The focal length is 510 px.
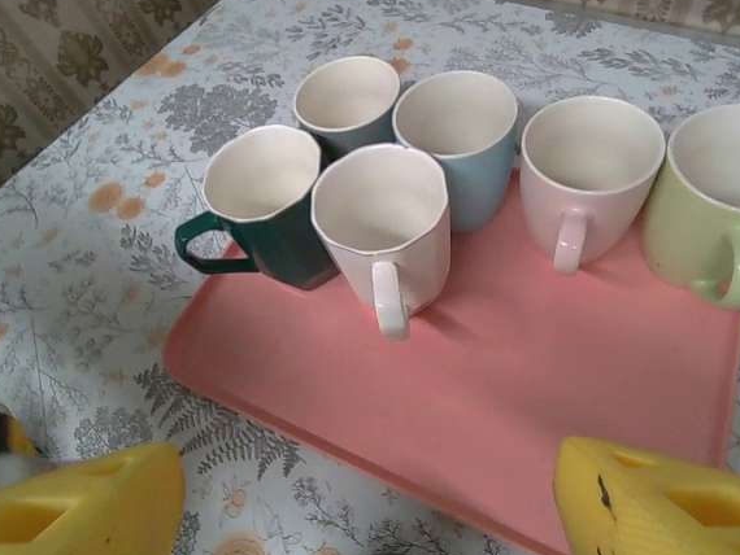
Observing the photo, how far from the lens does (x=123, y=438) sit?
377 millimetres

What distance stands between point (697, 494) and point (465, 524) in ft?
0.864

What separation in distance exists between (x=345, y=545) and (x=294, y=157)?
0.256 metres

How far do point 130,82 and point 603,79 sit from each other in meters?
0.543

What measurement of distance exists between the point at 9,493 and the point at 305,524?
0.930 ft

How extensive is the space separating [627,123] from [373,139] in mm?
165

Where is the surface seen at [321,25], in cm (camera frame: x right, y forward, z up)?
(-5.9, 60.6, 30.6)

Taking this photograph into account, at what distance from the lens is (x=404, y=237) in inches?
13.86

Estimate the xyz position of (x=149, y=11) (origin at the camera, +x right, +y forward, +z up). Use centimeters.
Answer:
(-30.6, 68.8, 37.1)

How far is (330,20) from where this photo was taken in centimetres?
60.7

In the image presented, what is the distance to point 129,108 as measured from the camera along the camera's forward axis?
23.42 inches

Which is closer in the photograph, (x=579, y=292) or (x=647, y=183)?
(x=647, y=183)

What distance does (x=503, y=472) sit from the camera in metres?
0.314

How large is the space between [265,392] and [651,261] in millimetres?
288

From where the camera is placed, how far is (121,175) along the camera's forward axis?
533mm

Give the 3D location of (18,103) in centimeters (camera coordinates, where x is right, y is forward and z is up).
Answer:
(-43.3, 60.9, 21.5)

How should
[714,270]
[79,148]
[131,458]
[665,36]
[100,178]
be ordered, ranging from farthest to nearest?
[79,148], [100,178], [665,36], [714,270], [131,458]

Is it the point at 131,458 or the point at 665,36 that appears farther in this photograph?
the point at 665,36

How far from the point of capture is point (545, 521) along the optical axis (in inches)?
11.69

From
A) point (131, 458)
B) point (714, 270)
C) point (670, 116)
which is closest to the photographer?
point (131, 458)

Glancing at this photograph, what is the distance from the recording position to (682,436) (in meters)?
0.306

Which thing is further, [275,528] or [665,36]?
[665,36]

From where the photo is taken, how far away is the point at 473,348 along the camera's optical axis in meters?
0.359
